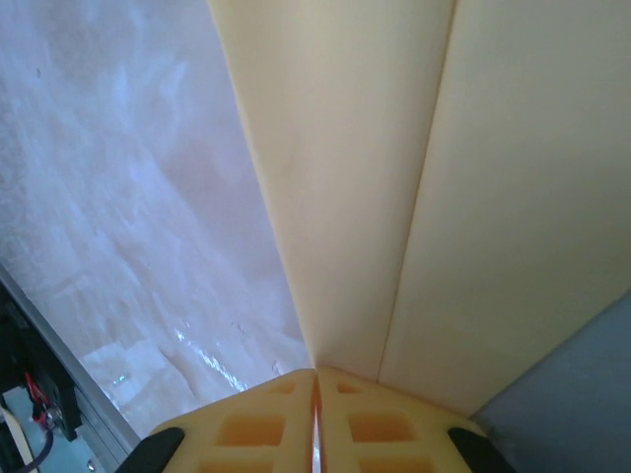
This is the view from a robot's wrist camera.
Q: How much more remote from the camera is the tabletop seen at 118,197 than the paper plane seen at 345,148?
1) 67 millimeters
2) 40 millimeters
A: 1)
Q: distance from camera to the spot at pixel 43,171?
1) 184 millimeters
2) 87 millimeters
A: 1)
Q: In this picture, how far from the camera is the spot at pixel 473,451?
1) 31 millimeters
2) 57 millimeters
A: 2)
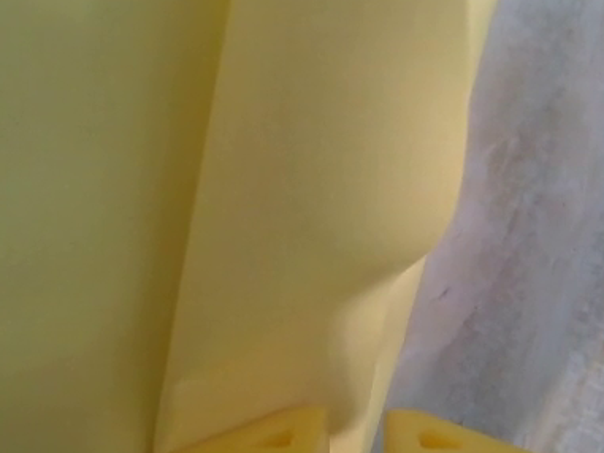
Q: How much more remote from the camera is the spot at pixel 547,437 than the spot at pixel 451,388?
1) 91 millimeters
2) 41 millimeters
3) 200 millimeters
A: 1)
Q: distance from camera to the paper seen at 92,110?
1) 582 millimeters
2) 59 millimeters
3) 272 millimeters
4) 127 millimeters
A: 2)
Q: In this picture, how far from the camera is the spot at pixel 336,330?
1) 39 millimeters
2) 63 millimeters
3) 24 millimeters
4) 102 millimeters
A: 4)
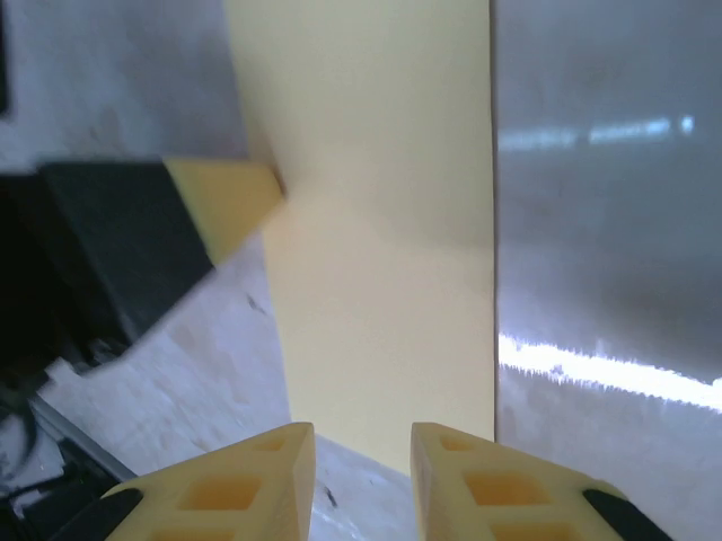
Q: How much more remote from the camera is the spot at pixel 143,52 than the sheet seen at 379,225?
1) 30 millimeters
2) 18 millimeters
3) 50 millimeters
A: 3)
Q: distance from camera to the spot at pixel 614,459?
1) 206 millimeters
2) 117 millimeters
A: 2)
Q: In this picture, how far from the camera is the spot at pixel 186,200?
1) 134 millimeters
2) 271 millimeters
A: 1)
